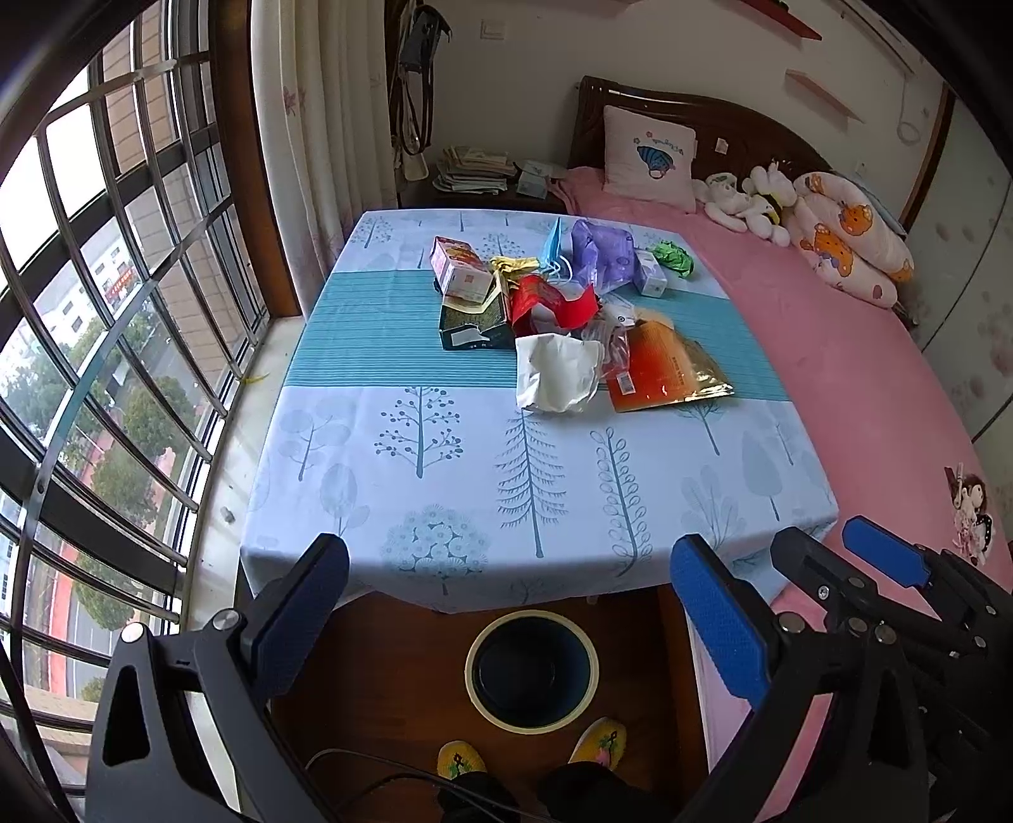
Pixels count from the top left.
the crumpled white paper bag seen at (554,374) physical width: 78 millimeters
